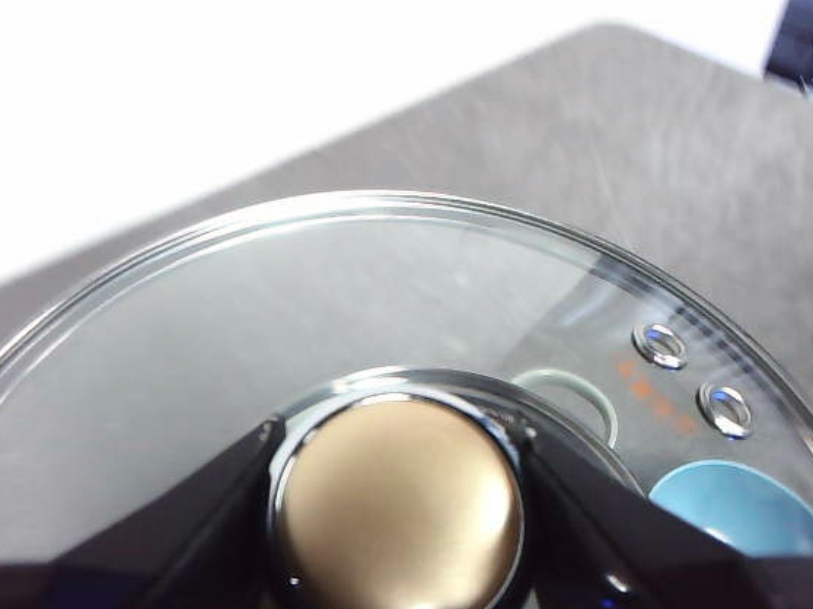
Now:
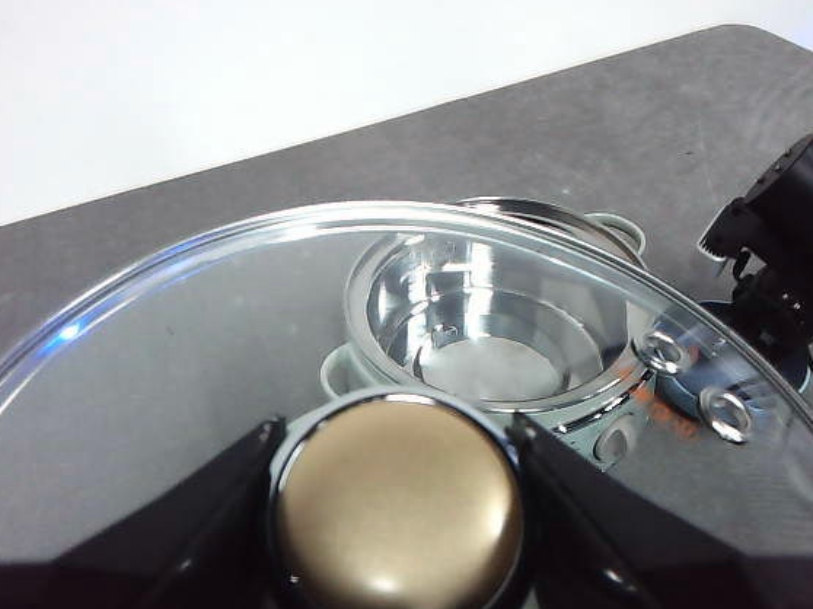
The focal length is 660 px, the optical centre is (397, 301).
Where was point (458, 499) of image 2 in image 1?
moved
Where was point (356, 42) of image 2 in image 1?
[152, 102]
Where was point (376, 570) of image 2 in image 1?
moved
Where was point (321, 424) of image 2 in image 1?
moved
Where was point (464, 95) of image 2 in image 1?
[310, 145]
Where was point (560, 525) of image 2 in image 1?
on the gripper
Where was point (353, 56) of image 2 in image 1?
[151, 119]
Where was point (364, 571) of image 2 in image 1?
moved
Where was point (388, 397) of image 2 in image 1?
moved
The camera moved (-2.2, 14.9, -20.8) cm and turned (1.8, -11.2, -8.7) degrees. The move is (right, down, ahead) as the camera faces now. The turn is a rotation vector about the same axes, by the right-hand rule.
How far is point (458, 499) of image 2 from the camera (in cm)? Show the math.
Match in image 1: it moved, so can't triangulate
Depth ~ 10.4 cm
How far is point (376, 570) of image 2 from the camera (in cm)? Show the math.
Match in image 1: it moved, so can't triangulate
Depth ~ 9.8 cm
